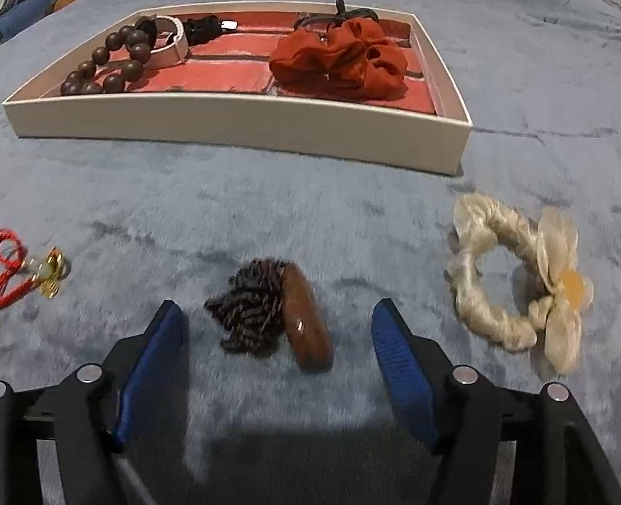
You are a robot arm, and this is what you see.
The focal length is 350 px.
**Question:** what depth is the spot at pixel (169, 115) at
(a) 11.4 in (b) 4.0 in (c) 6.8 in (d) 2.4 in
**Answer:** c

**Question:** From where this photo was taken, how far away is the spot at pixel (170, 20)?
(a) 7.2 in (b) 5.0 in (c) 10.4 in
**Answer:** c

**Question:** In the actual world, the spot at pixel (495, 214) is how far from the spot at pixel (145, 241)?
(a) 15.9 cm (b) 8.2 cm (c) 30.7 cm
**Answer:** a

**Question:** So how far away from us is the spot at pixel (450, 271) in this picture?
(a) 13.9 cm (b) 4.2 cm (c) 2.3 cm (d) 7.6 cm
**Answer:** a

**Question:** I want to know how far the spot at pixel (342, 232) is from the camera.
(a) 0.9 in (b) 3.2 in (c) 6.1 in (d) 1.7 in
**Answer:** c

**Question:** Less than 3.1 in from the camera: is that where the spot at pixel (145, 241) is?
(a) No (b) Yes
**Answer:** a

